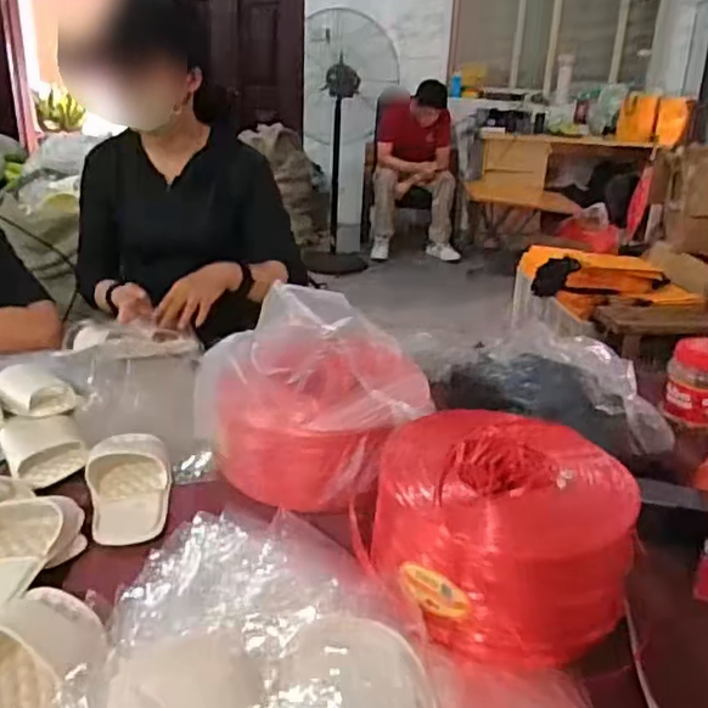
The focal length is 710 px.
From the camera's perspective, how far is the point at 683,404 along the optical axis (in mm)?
1145

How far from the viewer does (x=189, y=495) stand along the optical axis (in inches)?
35.33

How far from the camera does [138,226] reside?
1478 mm

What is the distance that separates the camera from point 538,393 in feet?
3.307

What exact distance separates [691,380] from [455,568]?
0.705 meters

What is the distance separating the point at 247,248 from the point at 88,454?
0.669 metres

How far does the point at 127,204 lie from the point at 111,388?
0.501m

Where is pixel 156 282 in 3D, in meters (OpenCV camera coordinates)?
(-0.424, -0.153, 1.515)

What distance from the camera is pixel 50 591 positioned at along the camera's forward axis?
0.674 metres

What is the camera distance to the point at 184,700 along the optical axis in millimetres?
519

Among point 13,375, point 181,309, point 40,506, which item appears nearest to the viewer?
point 40,506

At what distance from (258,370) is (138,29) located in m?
0.800

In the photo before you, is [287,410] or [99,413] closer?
[287,410]

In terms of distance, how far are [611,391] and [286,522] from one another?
1.872 ft

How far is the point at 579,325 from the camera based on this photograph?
2751 mm

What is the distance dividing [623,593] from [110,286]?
1.129m

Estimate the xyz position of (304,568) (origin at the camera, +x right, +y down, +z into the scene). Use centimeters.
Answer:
(-4.8, 20.8, 68.4)

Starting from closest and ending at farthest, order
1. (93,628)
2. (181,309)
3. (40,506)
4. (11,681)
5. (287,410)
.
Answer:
(11,681)
(93,628)
(40,506)
(287,410)
(181,309)

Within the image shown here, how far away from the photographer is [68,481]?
3.003ft

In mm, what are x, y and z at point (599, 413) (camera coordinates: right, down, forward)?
(334, 80, 962)

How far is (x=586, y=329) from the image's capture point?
271.7 cm

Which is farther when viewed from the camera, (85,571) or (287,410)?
(287,410)

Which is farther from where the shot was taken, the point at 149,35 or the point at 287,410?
the point at 149,35
